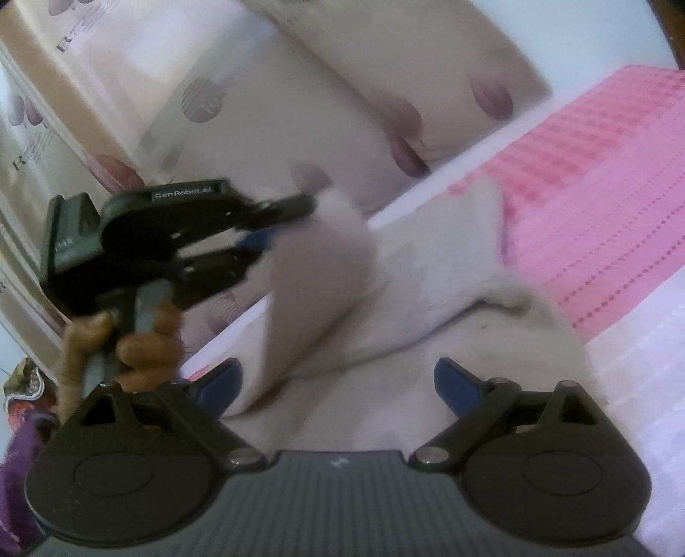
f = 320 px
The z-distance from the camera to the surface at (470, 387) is 10.0 centimetres.
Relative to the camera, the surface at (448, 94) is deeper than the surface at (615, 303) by 23.1 centimetres.
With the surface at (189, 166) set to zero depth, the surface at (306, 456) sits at -41.3 centimetres.
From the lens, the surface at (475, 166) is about 40.0 centimetres away.
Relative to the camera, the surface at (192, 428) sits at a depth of 6.4 centimetres.
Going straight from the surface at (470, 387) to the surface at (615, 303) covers 11.8 centimetres.
